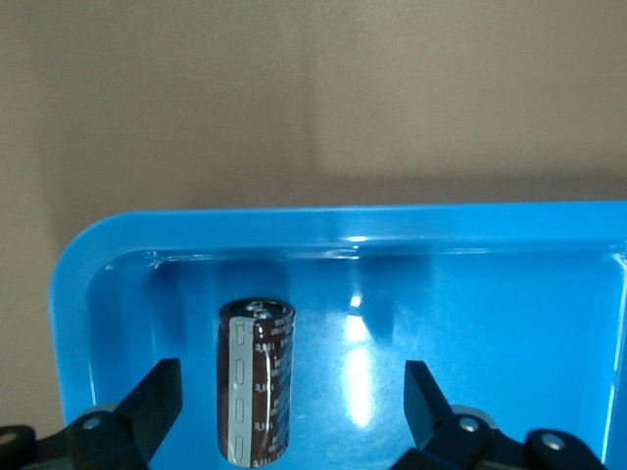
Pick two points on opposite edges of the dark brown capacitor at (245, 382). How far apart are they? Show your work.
Actual span ≈ 2.9 cm
Endpoints: (218, 381), (290, 384)
Span in pixels = √((290 − 218)² + (384 − 381)²) = 72 px
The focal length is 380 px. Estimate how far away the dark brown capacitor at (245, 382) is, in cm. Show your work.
Depth = focal length × actual span ÷ span in pixels = 380 × 2.9 ÷ 72 = 15.3 cm
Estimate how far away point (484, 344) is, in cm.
17.5
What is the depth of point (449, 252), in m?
0.167
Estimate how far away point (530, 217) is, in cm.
13.2
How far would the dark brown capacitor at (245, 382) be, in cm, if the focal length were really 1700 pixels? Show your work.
Depth = focal length × actual span ÷ span in pixels = 1700 × 2.9 ÷ 72 = 68.5 cm
